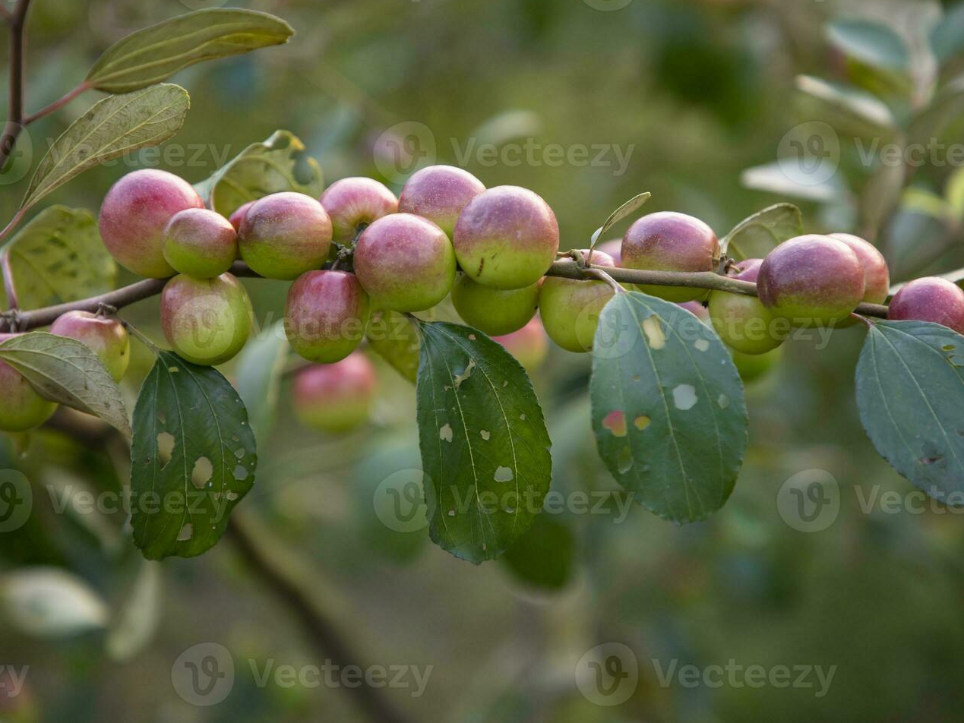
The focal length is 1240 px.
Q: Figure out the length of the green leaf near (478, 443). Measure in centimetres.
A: ~6.1 cm
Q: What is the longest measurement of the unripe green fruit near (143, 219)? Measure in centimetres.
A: ~2.7 cm
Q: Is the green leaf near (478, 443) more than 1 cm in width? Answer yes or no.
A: Yes
